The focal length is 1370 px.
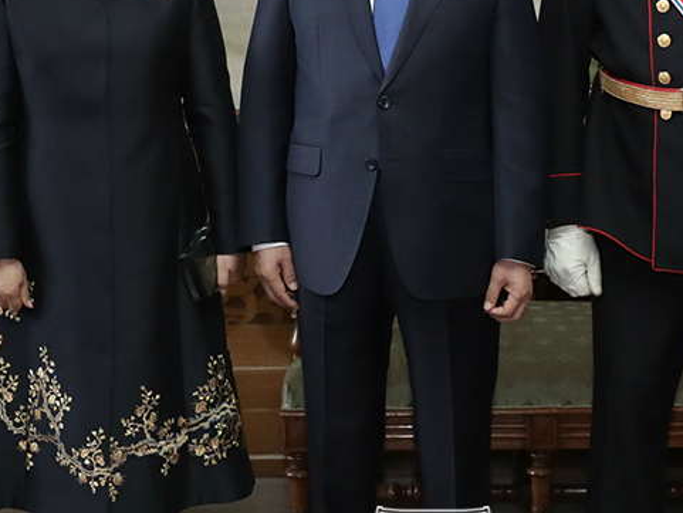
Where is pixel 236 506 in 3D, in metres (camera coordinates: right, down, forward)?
(-0.27, 0.64, 3.63)

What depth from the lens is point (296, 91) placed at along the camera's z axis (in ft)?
7.65

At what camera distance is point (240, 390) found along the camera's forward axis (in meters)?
3.85

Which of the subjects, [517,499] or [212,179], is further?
[517,499]

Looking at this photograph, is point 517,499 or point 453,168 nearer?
point 453,168

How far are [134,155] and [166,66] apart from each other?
0.53ft

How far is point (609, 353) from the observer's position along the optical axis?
242 cm

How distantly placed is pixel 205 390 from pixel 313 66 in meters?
0.59

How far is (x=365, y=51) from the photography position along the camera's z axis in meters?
2.24

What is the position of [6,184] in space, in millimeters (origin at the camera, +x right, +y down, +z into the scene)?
(-557, -123, 2332)

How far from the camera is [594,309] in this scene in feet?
7.95

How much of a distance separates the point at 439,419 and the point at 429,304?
198mm

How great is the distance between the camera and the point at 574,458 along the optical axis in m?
3.70

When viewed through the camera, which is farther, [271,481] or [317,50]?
[271,481]

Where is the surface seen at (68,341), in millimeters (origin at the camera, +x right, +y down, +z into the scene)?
(-454, 139, 2357)

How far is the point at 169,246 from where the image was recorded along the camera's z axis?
93.3 inches

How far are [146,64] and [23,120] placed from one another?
0.24m

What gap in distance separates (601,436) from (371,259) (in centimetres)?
55

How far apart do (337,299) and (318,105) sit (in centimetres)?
32

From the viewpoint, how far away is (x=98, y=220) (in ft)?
7.66

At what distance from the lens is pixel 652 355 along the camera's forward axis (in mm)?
2388
